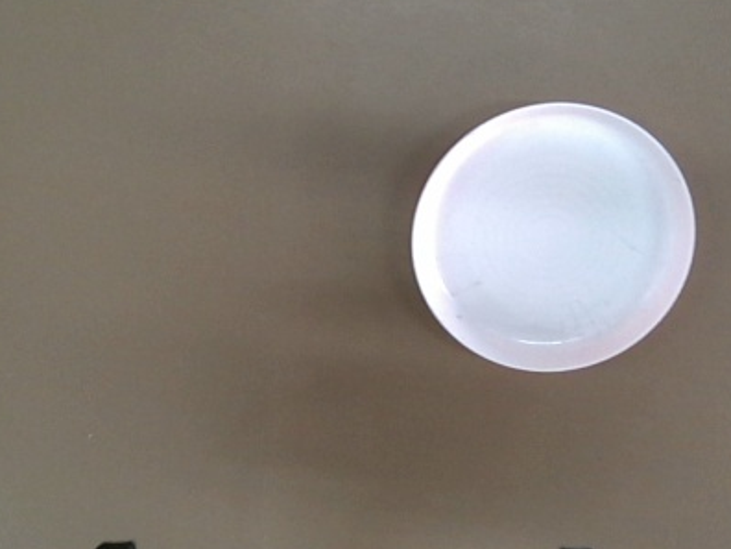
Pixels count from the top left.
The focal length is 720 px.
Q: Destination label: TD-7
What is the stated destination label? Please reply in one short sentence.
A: The stated destination label is TD-7.
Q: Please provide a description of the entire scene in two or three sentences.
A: A round, white dish with a raised rim and a faint pinkish tint rests on a plain, brownish-grey surface. It is empty and lies toward the upper right, while small dark shapes are barely visible along the bottom edge of the photo.
Q: Which one is closer to the lens, point (107,61) or point (72,485), in this image? Use a full sentence.
A: Measured from the camera, the closer of point (107,61) and point (72,485) is point (107,61).
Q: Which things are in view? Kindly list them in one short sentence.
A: A round white dish, a brownish-grey surface and small dark shapes at the bottom edge are in view.
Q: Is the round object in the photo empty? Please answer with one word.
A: Yes
